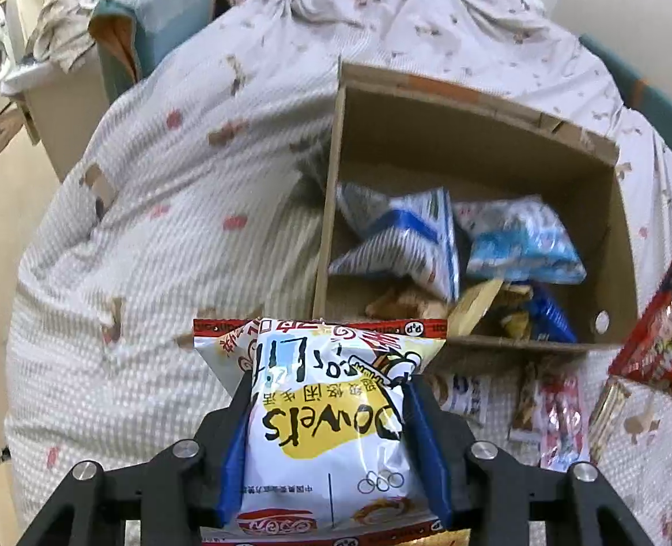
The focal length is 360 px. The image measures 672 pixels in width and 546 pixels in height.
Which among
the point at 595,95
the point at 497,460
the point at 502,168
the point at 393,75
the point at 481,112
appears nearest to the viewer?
the point at 497,460

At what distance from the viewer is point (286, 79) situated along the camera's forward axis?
1.525 ft

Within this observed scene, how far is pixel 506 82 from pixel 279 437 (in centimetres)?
83.9

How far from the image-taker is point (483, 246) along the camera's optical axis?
0.282 metres

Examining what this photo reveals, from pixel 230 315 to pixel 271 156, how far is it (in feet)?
0.682

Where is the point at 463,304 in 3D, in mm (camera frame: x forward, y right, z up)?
(246, 92, -22)

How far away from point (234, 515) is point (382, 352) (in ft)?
0.210

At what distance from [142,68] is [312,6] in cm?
67.6

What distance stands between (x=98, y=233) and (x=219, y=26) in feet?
1.622

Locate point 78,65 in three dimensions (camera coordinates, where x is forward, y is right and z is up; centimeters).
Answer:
(45.2, -48.4, 40.3)

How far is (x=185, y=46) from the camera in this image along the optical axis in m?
0.427

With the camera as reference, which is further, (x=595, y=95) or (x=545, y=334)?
(x=595, y=95)

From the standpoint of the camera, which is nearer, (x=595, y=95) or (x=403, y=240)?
(x=403, y=240)

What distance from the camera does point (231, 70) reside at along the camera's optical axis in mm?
436

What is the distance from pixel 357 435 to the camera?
3.27 inches

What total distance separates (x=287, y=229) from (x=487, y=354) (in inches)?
8.54

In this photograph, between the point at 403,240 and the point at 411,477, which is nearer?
the point at 411,477

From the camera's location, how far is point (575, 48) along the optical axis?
0.839 metres

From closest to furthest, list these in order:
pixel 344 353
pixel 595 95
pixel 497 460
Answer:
pixel 497 460 → pixel 344 353 → pixel 595 95

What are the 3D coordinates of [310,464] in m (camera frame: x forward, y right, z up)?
(0.077, -0.006, -0.046)

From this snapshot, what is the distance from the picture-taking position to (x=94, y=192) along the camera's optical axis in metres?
0.317

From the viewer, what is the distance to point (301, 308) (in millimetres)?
284

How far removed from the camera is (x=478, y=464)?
0.219 feet
